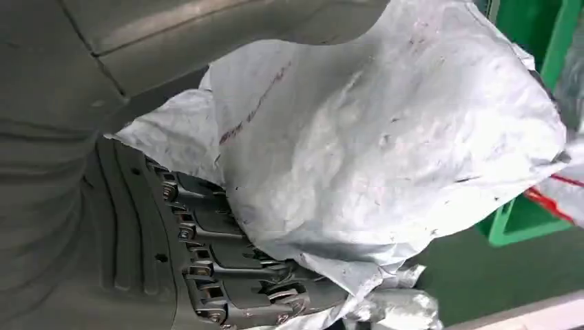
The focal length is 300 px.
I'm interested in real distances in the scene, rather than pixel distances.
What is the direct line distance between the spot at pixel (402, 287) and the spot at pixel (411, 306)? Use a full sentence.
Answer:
The actual distance between the spot at pixel (402, 287) and the spot at pixel (411, 306) is close to 28 millimeters.
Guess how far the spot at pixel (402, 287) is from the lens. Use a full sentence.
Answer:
The z-distance from the camera to the spot at pixel (402, 287) is 424 millimeters.
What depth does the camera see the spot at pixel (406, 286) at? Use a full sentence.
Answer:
Seen from the camera, the spot at pixel (406, 286) lies at a depth of 426 millimeters.
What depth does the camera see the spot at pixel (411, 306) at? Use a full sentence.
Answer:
The spot at pixel (411, 306) appears at a camera distance of 418 millimeters.
